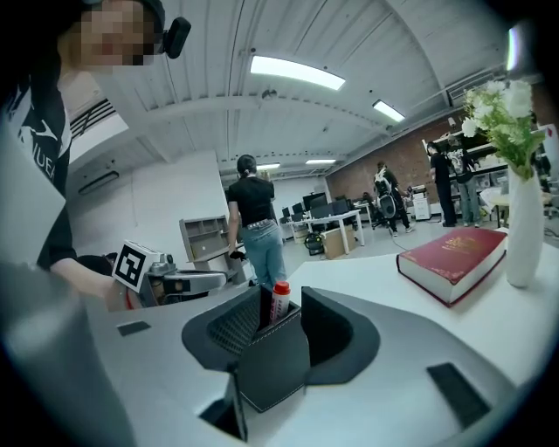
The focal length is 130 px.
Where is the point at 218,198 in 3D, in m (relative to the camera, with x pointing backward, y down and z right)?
(-2.540, -0.506, -1.260)

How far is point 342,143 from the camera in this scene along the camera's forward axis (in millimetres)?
3705

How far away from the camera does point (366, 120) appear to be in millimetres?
2459

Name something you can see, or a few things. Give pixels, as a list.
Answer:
- holder (272,357)
- pen (279,302)

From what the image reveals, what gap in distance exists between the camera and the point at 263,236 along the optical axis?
40.96 inches

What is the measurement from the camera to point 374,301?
208mm

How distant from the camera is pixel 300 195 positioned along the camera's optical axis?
493.6cm

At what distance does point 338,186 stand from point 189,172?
5.14 meters

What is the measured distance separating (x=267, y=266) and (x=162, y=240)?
235.9 cm

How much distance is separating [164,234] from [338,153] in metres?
5.81

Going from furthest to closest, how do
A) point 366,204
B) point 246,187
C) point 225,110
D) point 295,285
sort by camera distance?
point 366,204 > point 225,110 > point 246,187 > point 295,285

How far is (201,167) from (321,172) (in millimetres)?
4454

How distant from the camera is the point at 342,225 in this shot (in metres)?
2.30

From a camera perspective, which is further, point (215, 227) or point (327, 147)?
point (327, 147)

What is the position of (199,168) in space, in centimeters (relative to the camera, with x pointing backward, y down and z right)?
(-239.1, -113.4, -168.1)

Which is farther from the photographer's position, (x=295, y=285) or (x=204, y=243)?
(x=204, y=243)

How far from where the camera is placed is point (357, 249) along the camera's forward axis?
2.43m

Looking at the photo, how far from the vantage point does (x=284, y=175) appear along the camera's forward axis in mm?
4705
